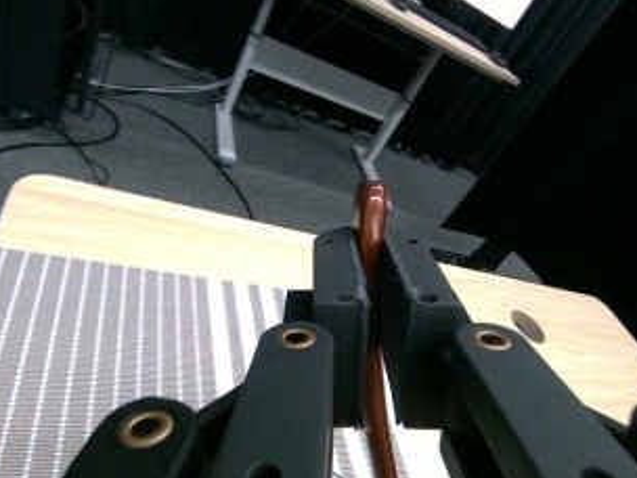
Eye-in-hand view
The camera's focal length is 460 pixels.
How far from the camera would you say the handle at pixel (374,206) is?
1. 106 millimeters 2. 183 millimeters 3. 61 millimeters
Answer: 1. 106 millimeters
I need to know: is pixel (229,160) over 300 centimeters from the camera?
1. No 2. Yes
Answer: 1. No
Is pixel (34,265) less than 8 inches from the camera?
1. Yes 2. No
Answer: 2. No
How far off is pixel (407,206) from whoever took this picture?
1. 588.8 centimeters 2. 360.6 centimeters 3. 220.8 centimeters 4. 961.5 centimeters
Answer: 3. 220.8 centimeters
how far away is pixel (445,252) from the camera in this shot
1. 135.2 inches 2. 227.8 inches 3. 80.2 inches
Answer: 3. 80.2 inches
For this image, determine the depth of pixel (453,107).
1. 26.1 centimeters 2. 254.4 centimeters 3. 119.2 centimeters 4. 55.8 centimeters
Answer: 2. 254.4 centimeters
